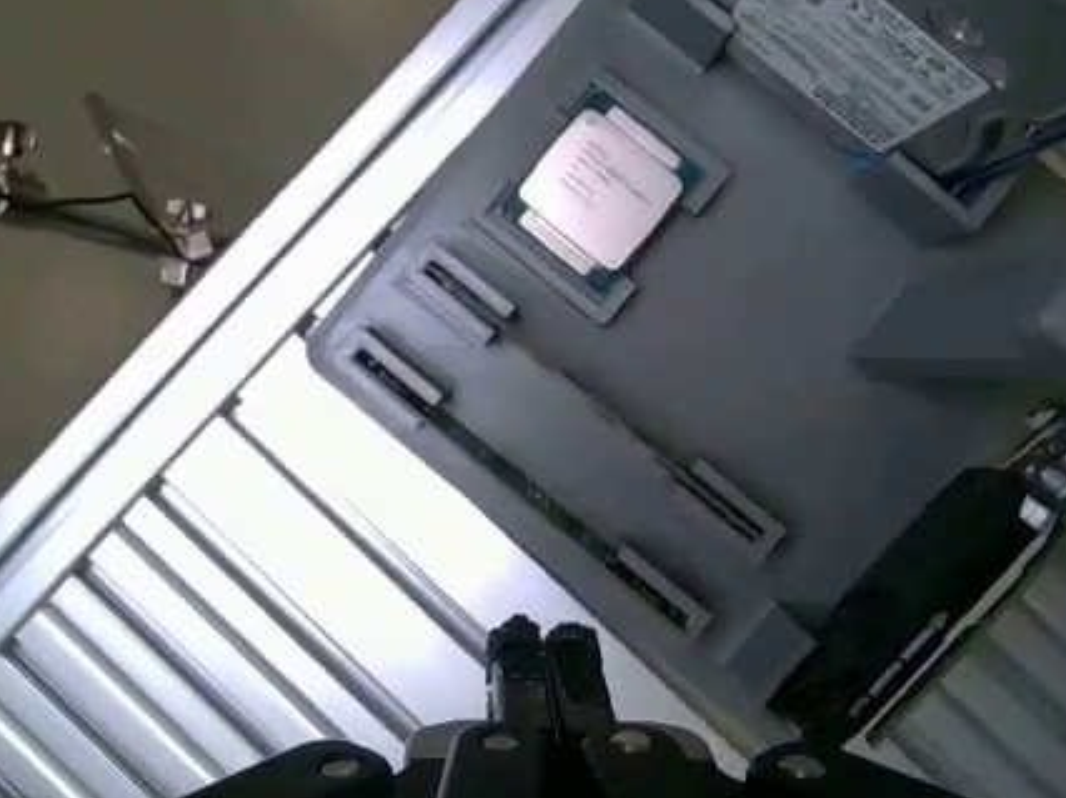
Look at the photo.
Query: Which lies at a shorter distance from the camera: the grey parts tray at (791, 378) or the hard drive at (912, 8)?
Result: That would be the hard drive.
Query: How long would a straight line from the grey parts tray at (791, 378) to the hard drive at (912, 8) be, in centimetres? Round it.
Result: Just about 13 cm.
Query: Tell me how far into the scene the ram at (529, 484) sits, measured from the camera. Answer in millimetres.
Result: It's about 328 mm away.
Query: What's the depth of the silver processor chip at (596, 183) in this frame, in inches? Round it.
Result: It's roughly 12 in from the lens.
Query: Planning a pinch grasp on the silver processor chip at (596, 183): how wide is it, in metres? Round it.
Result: I'd estimate 0.04 m.
